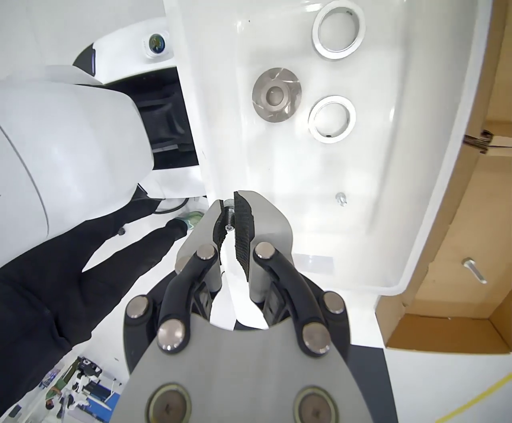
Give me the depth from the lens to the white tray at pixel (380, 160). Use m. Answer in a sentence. It's roughly 0.221 metres from the lens.
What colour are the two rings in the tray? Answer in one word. White
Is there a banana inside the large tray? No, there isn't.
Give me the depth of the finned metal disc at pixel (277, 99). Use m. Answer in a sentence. The finned metal disc at pixel (277, 99) sits about 0.205 metres away.
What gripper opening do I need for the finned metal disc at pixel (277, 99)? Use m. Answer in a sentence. That'd be about 0.055 metres.
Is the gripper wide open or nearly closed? Nearly closed
